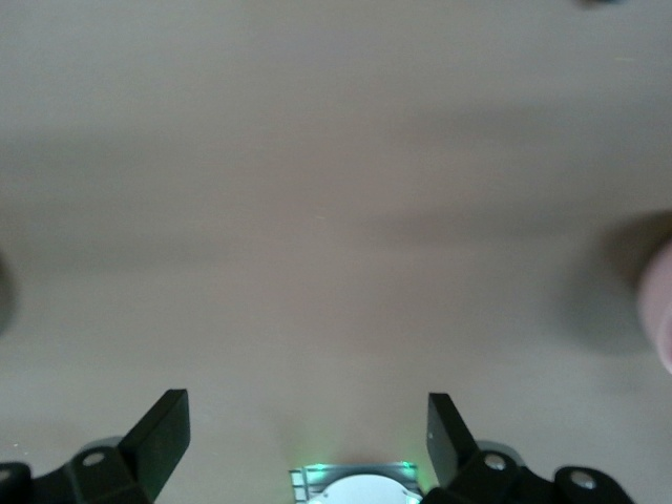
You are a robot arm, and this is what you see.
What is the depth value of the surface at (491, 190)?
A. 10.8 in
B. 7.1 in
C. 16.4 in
C
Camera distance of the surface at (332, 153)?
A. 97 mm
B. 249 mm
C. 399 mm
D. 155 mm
C
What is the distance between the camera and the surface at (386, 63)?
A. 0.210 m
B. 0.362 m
B
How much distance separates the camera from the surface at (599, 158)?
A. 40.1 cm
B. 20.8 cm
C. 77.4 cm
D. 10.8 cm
A
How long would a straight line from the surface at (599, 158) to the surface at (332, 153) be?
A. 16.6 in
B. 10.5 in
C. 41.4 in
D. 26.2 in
B
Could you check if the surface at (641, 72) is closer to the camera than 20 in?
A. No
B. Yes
B
